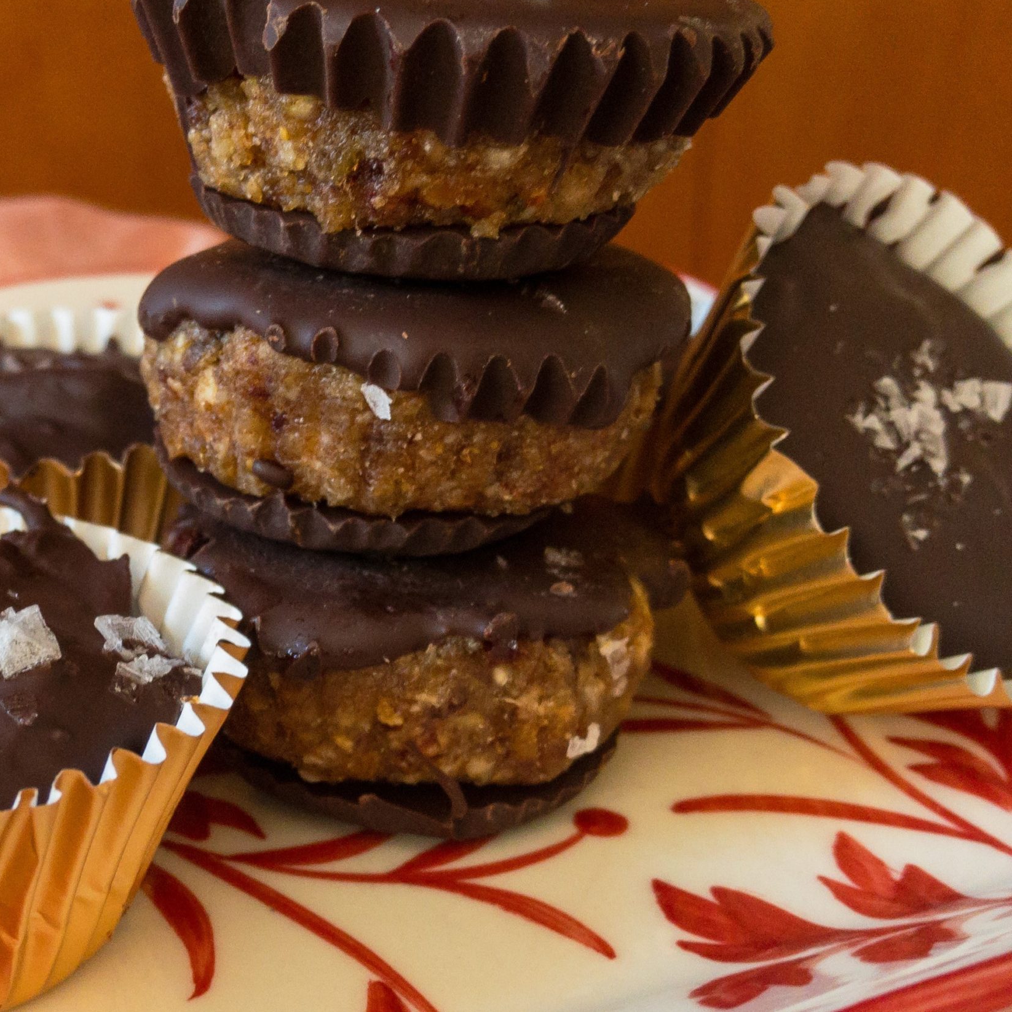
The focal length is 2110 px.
the depth at the chocolate nut cup at <439, 67>?
Around 0.180 meters
Does pixel <519, 235> or pixel <992, 787> sit farther from the camera?
Pixel <992, 787>
Quick sanity check: the stack of chocolate cups more than 0.1 meters out from the camera?
Yes
Give me the range from the camera to pixel <423, 451>.
Around 0.196 meters
Judging from the image, how far is the chocolate nut cup at <439, 67> from the stack of chocolate cups at <425, 340>?
Around 0.025 meters
Quick one: depth of pixel <334, 621>?
Around 0.203 meters
